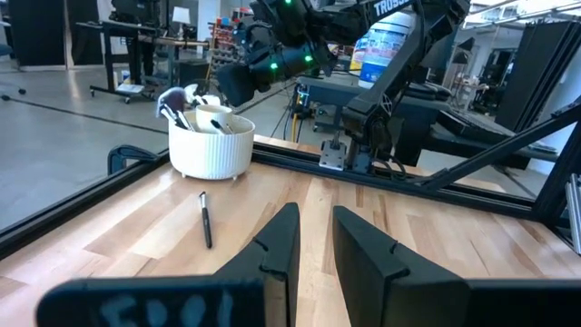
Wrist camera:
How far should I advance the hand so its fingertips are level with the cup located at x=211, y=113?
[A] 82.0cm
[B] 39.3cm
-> B
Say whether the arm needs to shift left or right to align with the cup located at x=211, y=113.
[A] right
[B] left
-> B
